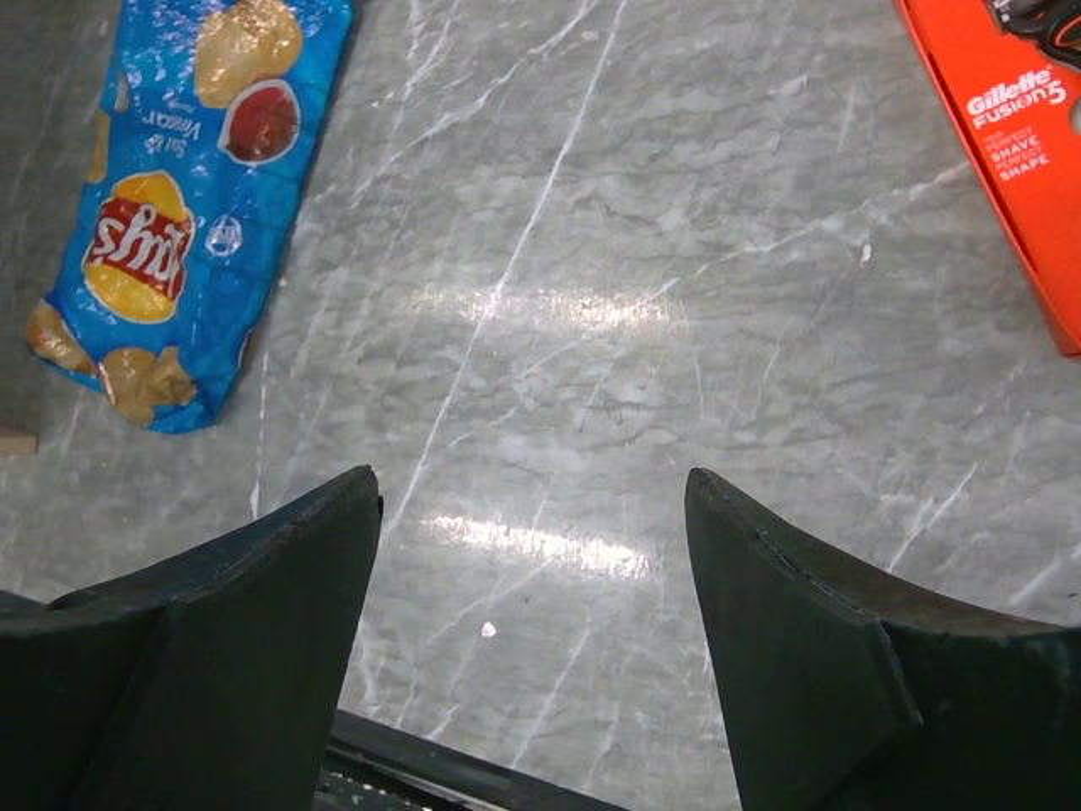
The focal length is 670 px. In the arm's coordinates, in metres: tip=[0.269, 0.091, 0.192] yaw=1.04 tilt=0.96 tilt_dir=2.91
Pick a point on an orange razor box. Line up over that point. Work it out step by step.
Orange razor box: pixel (1010, 100)
Going straight down, the gripper lands at: (697, 447)
Error right in the image: about 0.126 m
Error up in the image: about 0.138 m
Image right, in the arm's axes = (cos(yaw), sin(yaw)) = (cos(1.04), sin(1.04)) = (0.506, 0.862)
Image up, in the arm's axes = (-sin(yaw), cos(yaw)) = (-0.862, 0.506)
Move = error right * image right + error up * image up = 0.126 * (0.506, 0.862) + 0.138 * (-0.862, 0.506) = (-0.055, 0.178) m
Target = tip + move = (0.269, 0.091) + (-0.055, 0.178) = (0.214, 0.269) m
Distance to move = sqrt((-0.055)^2 + 0.178^2) = 0.186 m
Lined up to begin with (within 0.02 m)? 0.186 >= 0.02, so no
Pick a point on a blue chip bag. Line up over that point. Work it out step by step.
Blue chip bag: pixel (215, 97)
Going straight down, the gripper lands at: (697, 447)
Error right in the image: about -0.290 m
Error up in the image: about 0.213 m
Image right, in the arm's axes = (cos(yaw), sin(yaw)) = (cos(1.04), sin(1.04)) = (0.506, 0.862)
Image up, in the arm's axes = (-sin(yaw), cos(yaw)) = (-0.862, 0.506)
Move = error right * image right + error up * image up = -0.290 * (0.506, 0.862) + 0.213 * (-0.862, 0.506) = (-0.330, -0.142) m
Target = tip + move = (0.269, 0.091) + (-0.330, -0.142) = (-0.061, -0.051) m
Distance to move = sqrt((-0.330)^2 + (-0.142)^2) = 0.359 m
Lined up to begin with (within 0.02 m)? 0.359 >= 0.02, so no
